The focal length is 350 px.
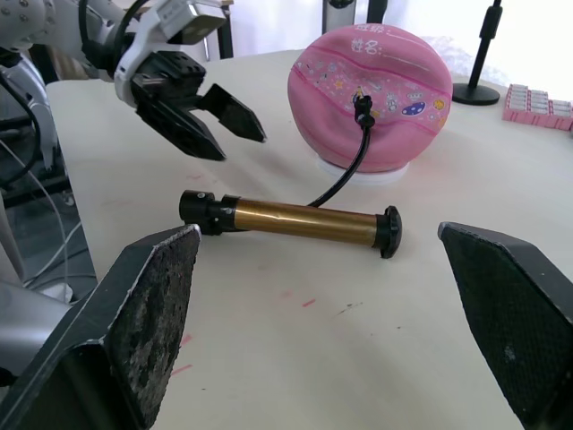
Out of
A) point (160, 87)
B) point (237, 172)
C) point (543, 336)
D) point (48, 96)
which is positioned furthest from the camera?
point (48, 96)

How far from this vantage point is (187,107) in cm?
31.2

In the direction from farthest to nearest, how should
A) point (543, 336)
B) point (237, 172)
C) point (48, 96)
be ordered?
point (48, 96), point (237, 172), point (543, 336)

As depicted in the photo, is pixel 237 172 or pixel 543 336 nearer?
pixel 543 336

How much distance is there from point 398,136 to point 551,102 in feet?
1.42

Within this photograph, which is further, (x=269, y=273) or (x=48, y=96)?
(x=48, y=96)

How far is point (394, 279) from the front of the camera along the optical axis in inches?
11.22

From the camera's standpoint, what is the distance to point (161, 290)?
7.4 centimetres

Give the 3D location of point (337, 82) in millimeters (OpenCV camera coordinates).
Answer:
(56, -142, 381)

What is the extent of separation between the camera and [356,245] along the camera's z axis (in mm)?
317

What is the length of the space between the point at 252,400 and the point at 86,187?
12.12 inches

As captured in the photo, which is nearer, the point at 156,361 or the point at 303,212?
the point at 156,361

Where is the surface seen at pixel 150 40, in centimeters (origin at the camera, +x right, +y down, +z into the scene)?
(-10.2, -13.1, 26.4)

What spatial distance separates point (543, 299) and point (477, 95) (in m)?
0.69

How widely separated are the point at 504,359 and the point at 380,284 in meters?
0.21

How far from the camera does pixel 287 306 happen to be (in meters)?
0.26

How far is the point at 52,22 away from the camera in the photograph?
0.29m

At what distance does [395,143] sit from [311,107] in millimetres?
98

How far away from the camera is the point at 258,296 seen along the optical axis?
26.9cm

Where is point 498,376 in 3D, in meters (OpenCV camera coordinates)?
(0.046, 0.036, 0.076)

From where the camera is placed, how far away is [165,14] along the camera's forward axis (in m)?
0.25

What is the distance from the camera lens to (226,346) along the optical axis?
23.5 centimetres

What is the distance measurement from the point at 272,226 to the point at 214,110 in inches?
4.87
